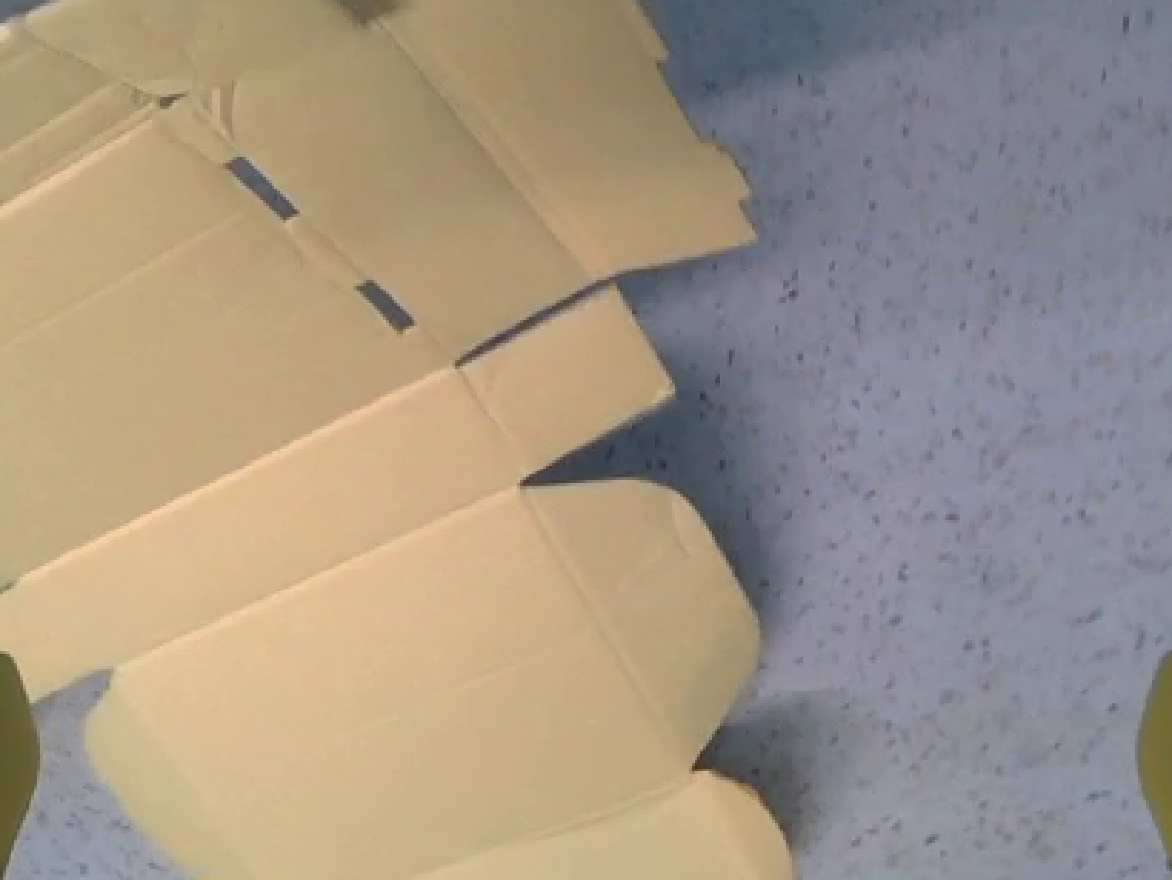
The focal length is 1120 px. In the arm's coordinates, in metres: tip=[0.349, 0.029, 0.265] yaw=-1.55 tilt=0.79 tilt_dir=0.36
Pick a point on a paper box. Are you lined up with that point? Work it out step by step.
Paper box: at (158, 344)
Going straight down, the gripper lands at: (864, 634)
Offset right in the image ≈ -0.136 m
Offset up in the image ≈ 0.065 m
Image right, in the arm's axes = (cos(yaw), sin(yaw)) = (cos(-1.55), sin(-1.55)) = (0.021, -1.000)
Image up, in the arm's axes = (-sin(yaw), cos(yaw)) = (1.000, 0.021)
Move = offset right · image right + offset up · image up = -0.136 · (0.021, -1.000) + 0.065 · (1.000, 0.021) = (0.062, 0.137) m
Target = tip + move = (0.349, 0.029) + (0.062, 0.137) = (0.411, 0.166) m
Length of the move = √(0.062² + 0.137²) = 0.150 m
Lined up (within 0.02 m)? 0.150 ≥ 0.02, so no
